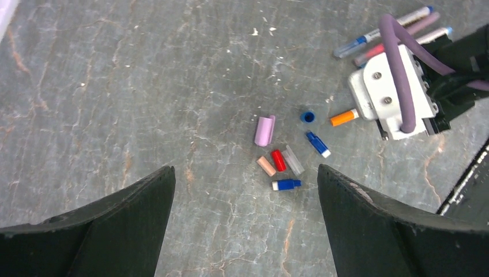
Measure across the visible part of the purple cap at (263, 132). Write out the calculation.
Physical size ≈ 4.0 cm
Opposite edges: (261, 146), (266, 118)
Size in the image = sqrt((266 - 261)^2 + (146 - 118)^2) = 28 px
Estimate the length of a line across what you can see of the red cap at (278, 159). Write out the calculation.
Physical size ≈ 3.2 cm
Opposite edges: (274, 150), (283, 171)
Size in the image = sqrt((283 - 274)^2 + (171 - 150)^2) = 23 px
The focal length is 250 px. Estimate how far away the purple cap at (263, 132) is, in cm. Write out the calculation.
Depth = focal length * physical size / size in the image = 250 * 4.0 / 28 = 35.7 cm
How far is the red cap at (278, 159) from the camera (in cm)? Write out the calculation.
Depth = focal length * physical size / size in the image = 250 * 3.2 / 23 = 34.8 cm
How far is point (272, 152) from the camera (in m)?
0.358
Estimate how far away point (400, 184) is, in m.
0.350
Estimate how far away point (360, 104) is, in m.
0.195
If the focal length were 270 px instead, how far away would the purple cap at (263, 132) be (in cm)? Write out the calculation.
Depth = focal length * physical size / size in the image = 270 * 4.0 / 28 = 38.6 cm
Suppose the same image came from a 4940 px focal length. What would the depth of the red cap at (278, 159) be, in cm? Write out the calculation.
Depth = focal length * physical size / size in the image = 4940 * 3.2 / 23 = 687.3 cm
